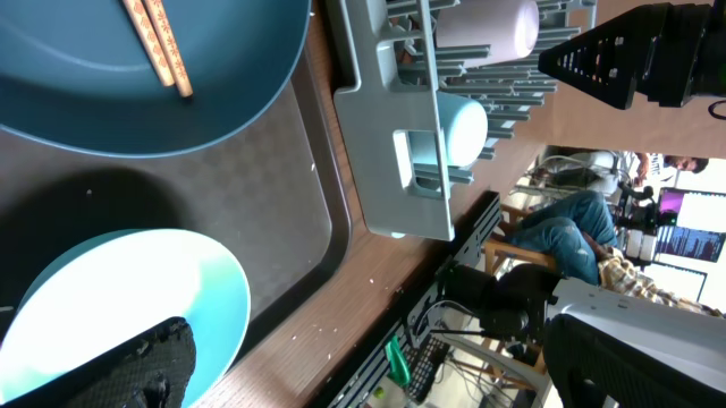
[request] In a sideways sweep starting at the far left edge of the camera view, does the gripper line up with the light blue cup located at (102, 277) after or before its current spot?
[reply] Before.
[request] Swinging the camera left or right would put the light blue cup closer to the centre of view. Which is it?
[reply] Left.
